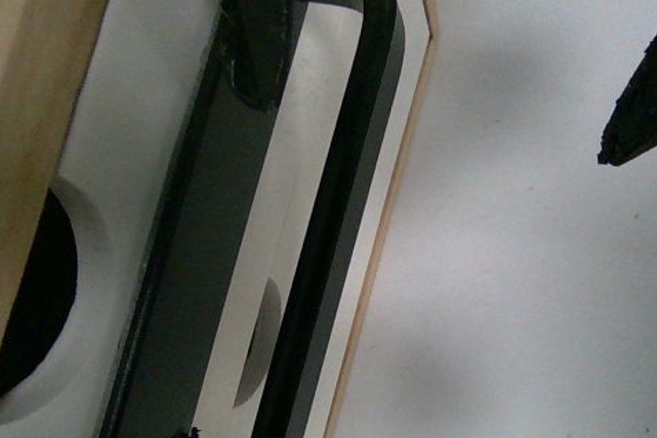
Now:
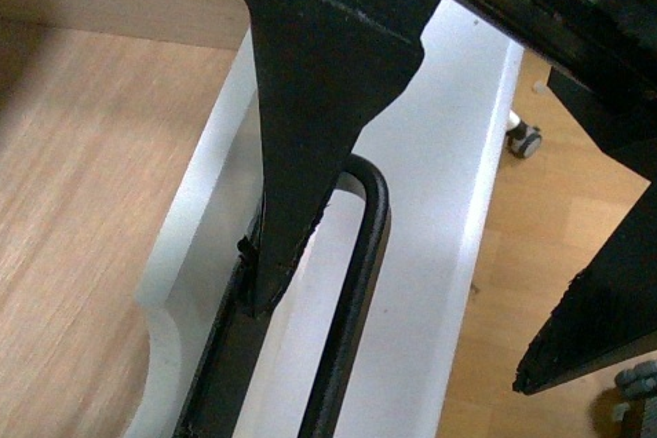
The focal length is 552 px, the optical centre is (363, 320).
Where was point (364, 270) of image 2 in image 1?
moved
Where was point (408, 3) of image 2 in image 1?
moved
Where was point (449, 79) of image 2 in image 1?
out of view
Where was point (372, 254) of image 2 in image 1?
moved
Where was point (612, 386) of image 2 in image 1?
out of view
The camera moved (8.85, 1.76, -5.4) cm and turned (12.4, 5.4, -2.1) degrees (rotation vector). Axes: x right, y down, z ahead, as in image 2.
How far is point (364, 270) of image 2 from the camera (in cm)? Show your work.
Same point in image 1: it moved, so can't triangulate
Estimated depth ≈ 11.9 cm
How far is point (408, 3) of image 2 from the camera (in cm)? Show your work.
Same point in image 1: it moved, so can't triangulate
Estimated depth ≈ 7.5 cm
